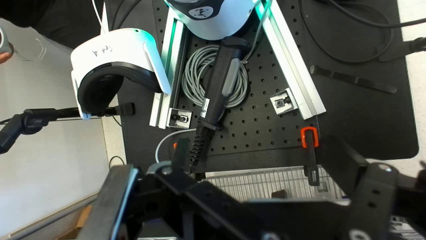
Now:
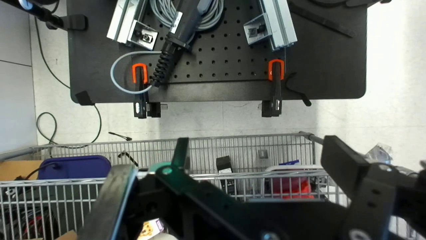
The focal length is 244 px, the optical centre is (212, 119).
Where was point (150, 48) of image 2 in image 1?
[187, 126]
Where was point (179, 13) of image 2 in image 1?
[207, 99]
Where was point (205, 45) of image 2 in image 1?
[236, 118]
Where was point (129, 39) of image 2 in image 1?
[167, 125]
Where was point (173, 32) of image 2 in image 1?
[203, 116]
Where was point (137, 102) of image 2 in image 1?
hidden
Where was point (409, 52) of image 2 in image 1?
out of view
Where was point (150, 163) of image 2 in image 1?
hidden
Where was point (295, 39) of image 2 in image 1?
[324, 110]
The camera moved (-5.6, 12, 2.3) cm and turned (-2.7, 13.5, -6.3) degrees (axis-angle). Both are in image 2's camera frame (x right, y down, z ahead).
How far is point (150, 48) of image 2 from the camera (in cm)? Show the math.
In image 1: (187, 126)
Lens distortion: small
With the camera's turn undone = (187, 126) rotated by (2.7, -13.5, 6.3) degrees = (126, 108)
Parallax in y = 108 − 48 = 60 px
Pixels from centre = 108 − 119 = -11 px
Depth = (focal length × move down − pixels from centre × move ahead) ÷ parallax = (244 × 12 − (-11) × 2.3) ÷ 60 = (2928 − (-25.3)) ÷ 60 = 2953.3 ÷ 60 = 49.2 cm
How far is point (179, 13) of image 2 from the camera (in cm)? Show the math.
In image 1: (207, 99)
Lens distortion: small
With the camera's turn undone = (207, 99) rotated by (2.7, -13.5, 6.3) degrees = (151, 83)
Parallax in y = 83 − 13 = 70 px
Pixels from centre = 83 − 119 = -36 px
Depth = (focal length × move down − pixels from centre × move ahead) ÷ parallax = (244 × 12 − (-36) × 2.3) ÷ 70 = (2928 − (-82.8)) ÷ 70 = 3010.8 ÷ 70 = 43.0 cm
